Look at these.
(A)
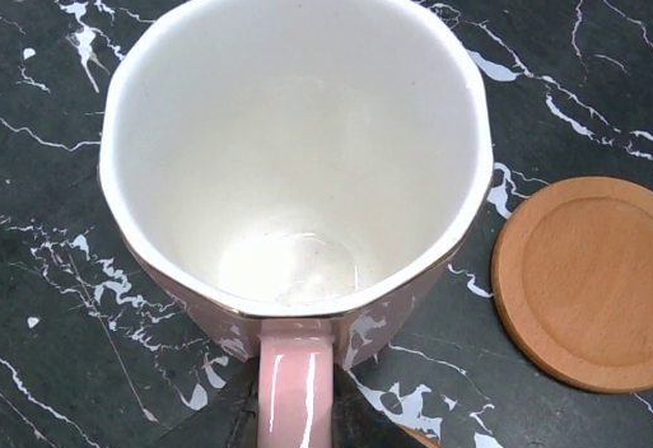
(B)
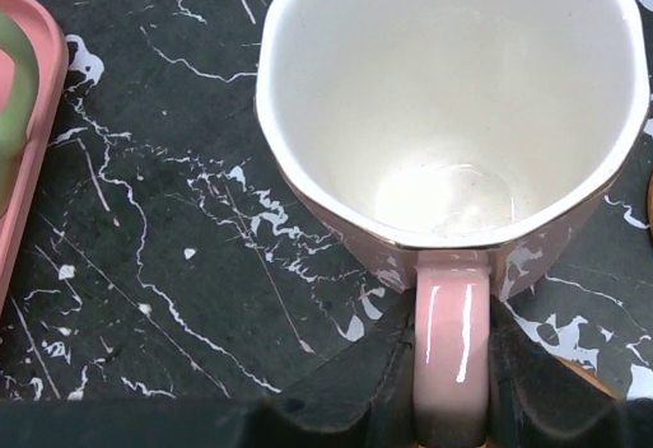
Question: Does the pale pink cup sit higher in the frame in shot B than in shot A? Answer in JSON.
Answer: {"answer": "yes"}

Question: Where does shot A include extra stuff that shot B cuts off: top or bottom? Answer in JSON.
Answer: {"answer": "top"}

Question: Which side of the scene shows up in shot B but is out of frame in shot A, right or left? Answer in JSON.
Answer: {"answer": "left"}

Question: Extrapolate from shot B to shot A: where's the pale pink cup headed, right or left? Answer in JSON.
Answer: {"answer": "left"}

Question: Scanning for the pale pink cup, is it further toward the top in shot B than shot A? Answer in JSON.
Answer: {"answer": "yes"}

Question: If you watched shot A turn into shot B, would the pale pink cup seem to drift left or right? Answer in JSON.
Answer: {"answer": "right"}

